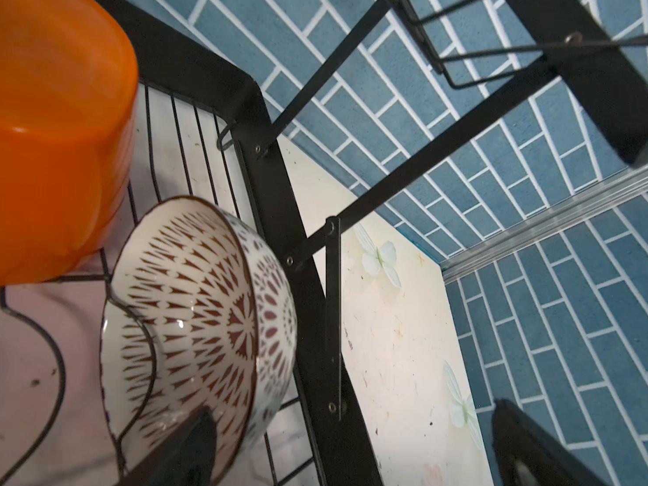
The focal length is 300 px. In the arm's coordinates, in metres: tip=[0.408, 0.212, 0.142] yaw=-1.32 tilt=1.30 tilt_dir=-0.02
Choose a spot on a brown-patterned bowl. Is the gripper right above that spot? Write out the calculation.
Brown-patterned bowl: pixel (200, 282)
Where the gripper would land: (185, 465)
Offset right in the image: about -0.034 m (as if seen from straight overhead; perspective puts the point's pixel right of the landing spot)
Offset up in the image: about 0.076 m
Image right, in the arm's axes = (cos(yaw), sin(yaw)) = (cos(-1.32), sin(-1.32)) = (0.248, -0.969)
Image up, in the arm's axes = (-sin(yaw), cos(yaw)) = (0.969, 0.248)
Move = offset right * image right + offset up * image up = -0.034 * (0.248, -0.969) + 0.076 * (0.969, 0.248) = (0.065, 0.052) m
Target = tip + move = (0.408, 0.212) + (0.065, 0.052) = (0.473, 0.264) m
Distance to move = sqrt(0.065^2 + 0.052^2) = 0.083 m
Lined up (within 0.02 m)? 0.083 >= 0.02, so no
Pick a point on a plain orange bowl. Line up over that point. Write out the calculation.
Plain orange bowl: pixel (31, 67)
Where the gripper would land: (185, 465)
Offset right in the image: about -0.120 m
Offset up in the image: about 0.080 m
Image right, in the arm's axes = (cos(yaw), sin(yaw)) = (cos(-1.32), sin(-1.32)) = (0.248, -0.969)
Image up, in the arm's axes = (-sin(yaw), cos(yaw)) = (0.969, 0.248)
Move = offset right * image right + offset up * image up = -0.120 * (0.248, -0.969) + 0.080 * (0.969, 0.248) = (0.048, 0.136) m
Target = tip + move = (0.408, 0.212) + (0.048, 0.136) = (0.456, 0.348) m
Distance to move = sqrt(0.048^2 + 0.136^2) = 0.144 m
Lined up before moving (within 0.02 m)? 0.144 >= 0.02, so no
